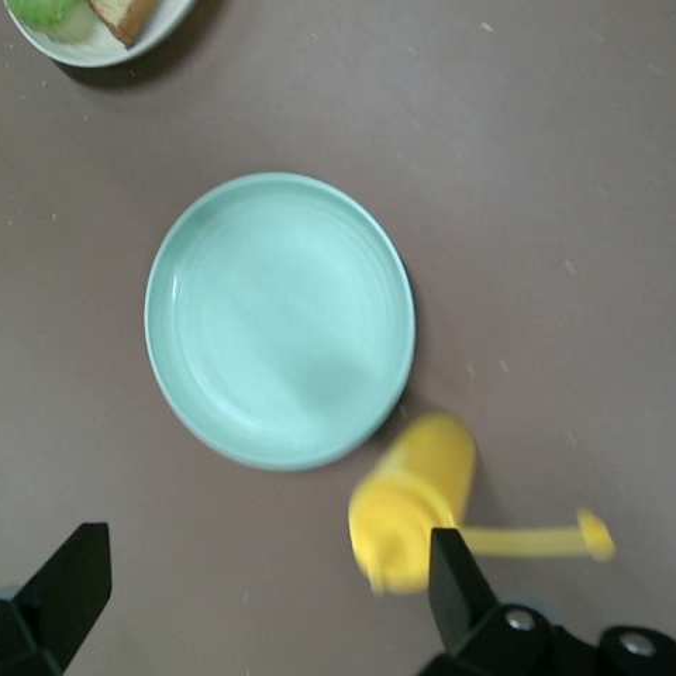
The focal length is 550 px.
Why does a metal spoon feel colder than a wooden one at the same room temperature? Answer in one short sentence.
Metal conducts heat away from your hand faster than wood does.
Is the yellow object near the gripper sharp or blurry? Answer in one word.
Blurry
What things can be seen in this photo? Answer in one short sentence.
There is an empty mint-green plate, a yellow squeeze bottle, part of a white plate with food on it, and a black gripper on a brownish surface.
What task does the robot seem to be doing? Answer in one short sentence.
The gripper seems to be reaching for or handling a yellow squeeze bottle on the table.
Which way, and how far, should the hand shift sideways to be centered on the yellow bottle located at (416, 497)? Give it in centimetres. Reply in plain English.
Laterally, the yellow bottle located at (416, 497) lies away from the gripper tips by 5.6 cm to the right.
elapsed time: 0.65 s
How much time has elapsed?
0.65 seconds
